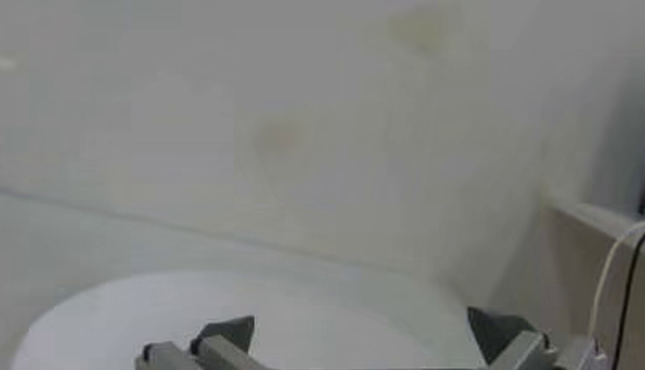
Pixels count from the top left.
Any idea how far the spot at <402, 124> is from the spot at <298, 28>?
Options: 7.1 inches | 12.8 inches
7.1 inches
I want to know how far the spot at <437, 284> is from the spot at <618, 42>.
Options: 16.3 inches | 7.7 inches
16.3 inches
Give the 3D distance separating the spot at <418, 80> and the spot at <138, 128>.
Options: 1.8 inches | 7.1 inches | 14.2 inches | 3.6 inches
14.2 inches
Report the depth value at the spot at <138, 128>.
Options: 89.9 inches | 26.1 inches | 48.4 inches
26.1 inches
